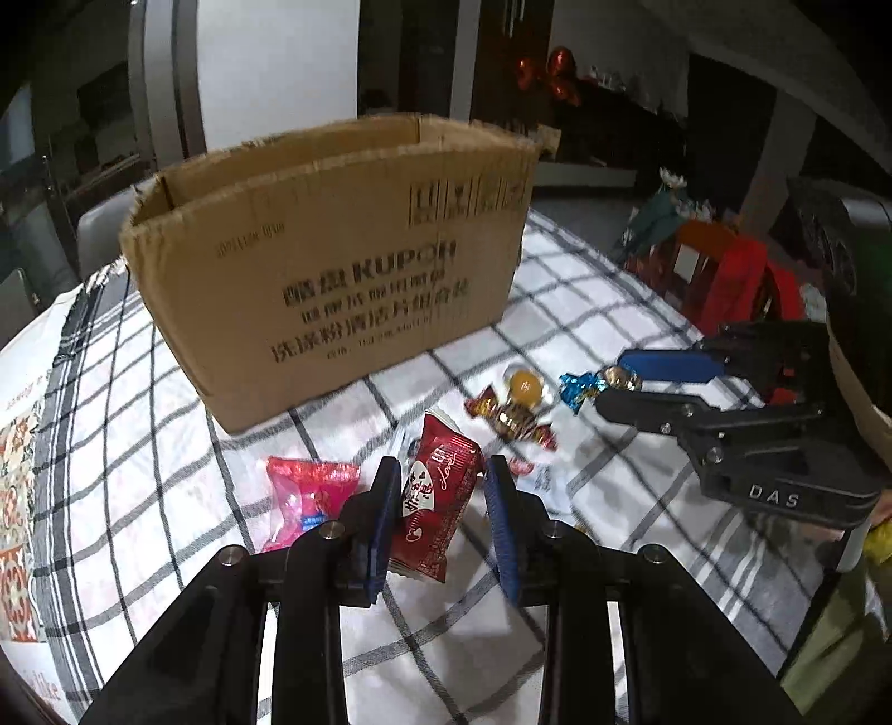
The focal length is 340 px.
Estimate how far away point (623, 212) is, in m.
2.540
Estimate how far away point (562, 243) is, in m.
0.401
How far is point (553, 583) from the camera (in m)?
0.064
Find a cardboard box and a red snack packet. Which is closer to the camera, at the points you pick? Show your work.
Cardboard box: at (292, 265), depth ≈ 14.5 cm
Red snack packet: at (441, 482), depth ≈ 11.0 cm
Depths: 11.0 < 14.5
Answer: red snack packet
